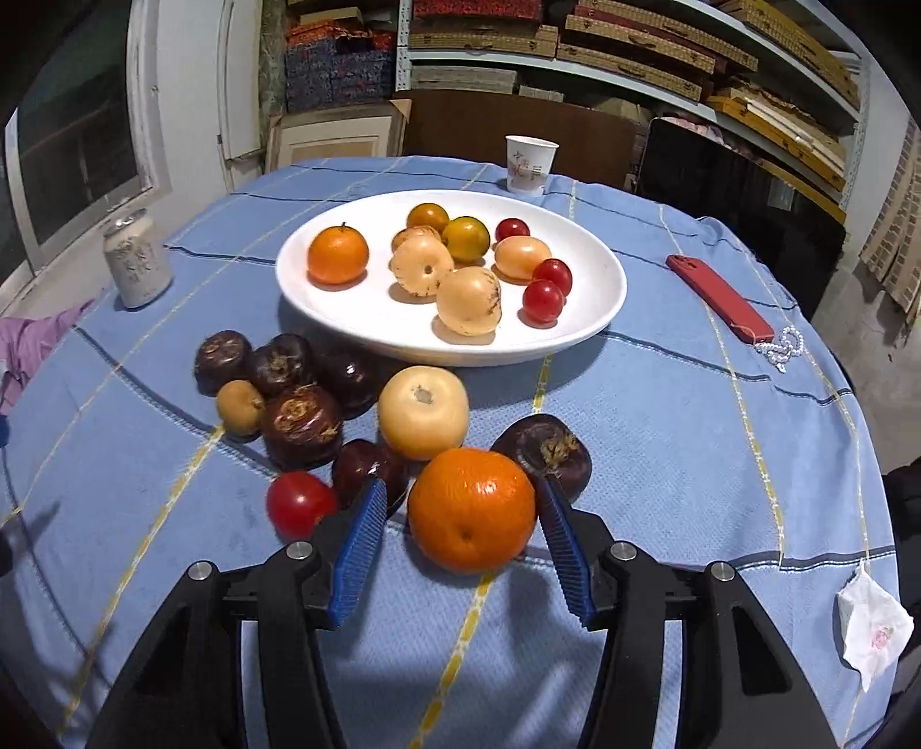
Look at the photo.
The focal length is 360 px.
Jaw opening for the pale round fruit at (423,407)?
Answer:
About 40 mm
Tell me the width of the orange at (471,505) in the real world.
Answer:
About 44 mm
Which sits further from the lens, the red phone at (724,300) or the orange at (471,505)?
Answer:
The red phone
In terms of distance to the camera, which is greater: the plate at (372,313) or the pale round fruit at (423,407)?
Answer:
The plate
